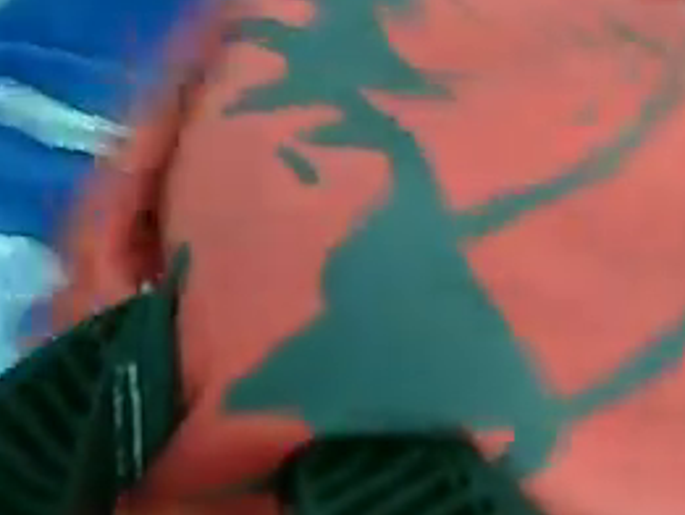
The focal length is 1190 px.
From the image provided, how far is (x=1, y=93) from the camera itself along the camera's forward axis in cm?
34.8

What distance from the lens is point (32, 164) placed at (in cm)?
34.4

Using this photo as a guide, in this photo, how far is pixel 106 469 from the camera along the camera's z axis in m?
0.111

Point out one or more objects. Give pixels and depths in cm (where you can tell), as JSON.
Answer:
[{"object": "blue shirt", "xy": [53, 80], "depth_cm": 34.1}, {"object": "red shirt", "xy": [576, 195]}]

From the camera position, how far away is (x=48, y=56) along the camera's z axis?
342 millimetres

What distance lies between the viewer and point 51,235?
34.2cm

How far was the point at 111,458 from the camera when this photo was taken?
11.3cm

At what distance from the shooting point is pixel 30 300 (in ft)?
1.128

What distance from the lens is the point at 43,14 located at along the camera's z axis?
1.122 ft
